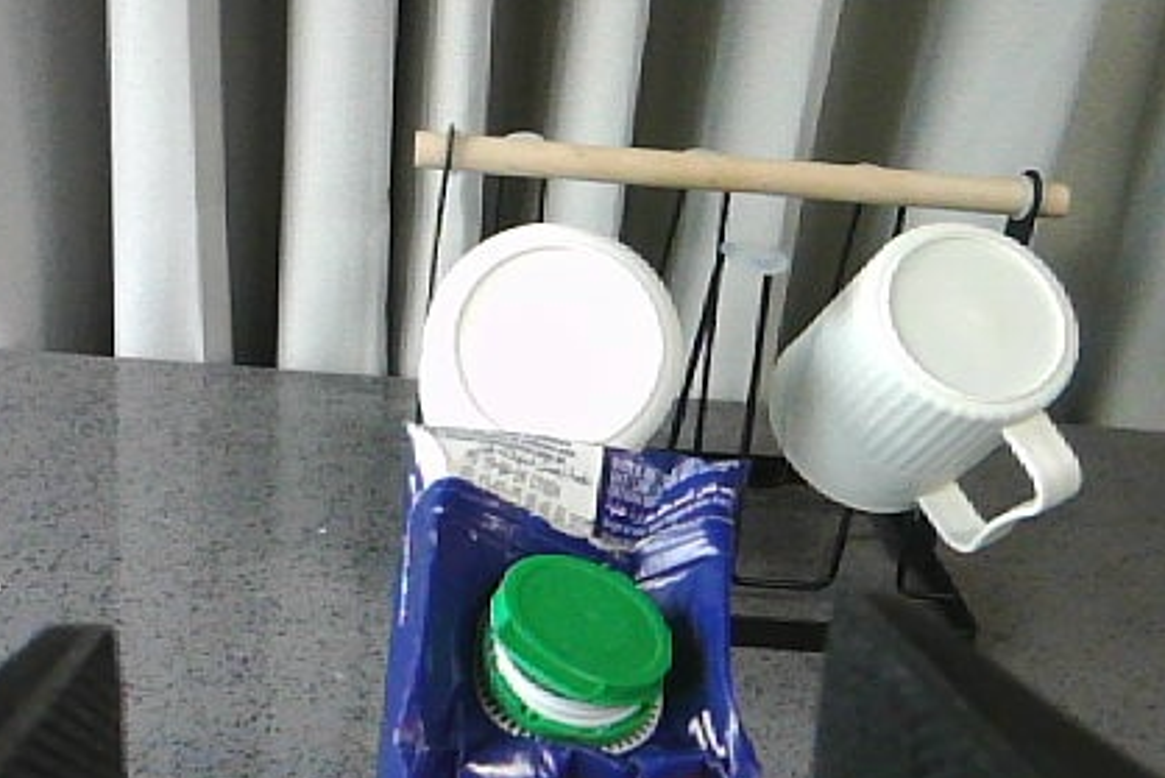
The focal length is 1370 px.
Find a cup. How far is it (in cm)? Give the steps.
Pixel: (940, 358)
Edges: (849, 507), (1057, 286)
Size in pixels = sqrt((1057 - 849)^2 + (507 - 286)^2) = 303 px
Real size ≈ 11.0 cm
Depth = focal length * real size / size in pixels = 1370 * 11.0 / 303 = 49.7 cm
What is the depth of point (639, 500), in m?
0.25
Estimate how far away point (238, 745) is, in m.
0.46
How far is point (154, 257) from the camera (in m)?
0.67
